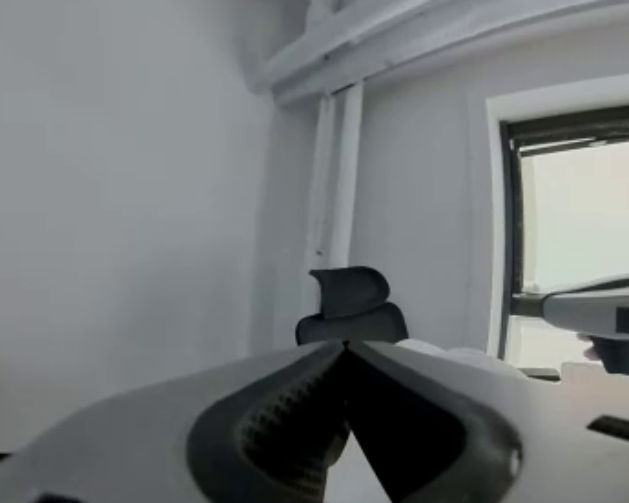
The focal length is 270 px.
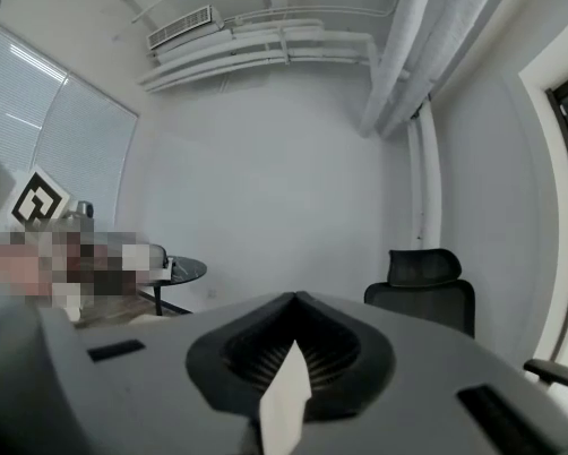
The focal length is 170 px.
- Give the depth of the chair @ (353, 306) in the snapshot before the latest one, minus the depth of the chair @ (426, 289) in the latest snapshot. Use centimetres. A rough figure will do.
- 35 cm.
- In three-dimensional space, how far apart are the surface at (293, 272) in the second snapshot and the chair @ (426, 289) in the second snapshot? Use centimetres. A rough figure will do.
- Approx. 107 cm.
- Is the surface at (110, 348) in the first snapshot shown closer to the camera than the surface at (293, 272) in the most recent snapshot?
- Yes.
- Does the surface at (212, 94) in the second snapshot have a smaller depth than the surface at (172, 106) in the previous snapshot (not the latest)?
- No.
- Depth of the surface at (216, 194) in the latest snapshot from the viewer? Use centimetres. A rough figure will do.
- Approx. 167 cm.
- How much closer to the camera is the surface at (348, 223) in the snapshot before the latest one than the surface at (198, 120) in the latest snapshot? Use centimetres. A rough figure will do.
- 47 cm.
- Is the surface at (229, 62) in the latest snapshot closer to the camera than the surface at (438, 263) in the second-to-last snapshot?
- No.
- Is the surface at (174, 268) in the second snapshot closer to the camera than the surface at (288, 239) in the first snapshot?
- Yes.
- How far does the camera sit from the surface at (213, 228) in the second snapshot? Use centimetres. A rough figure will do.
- Approx. 167 cm.
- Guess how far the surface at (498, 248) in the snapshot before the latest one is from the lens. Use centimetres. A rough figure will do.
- Approx. 102 cm.
